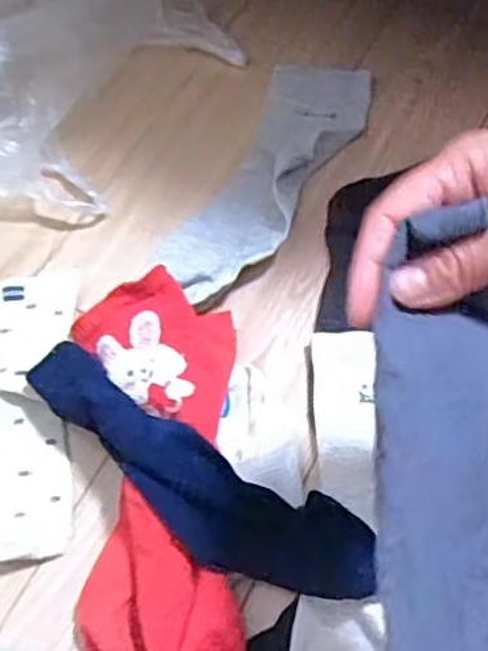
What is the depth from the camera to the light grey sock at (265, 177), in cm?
58.1
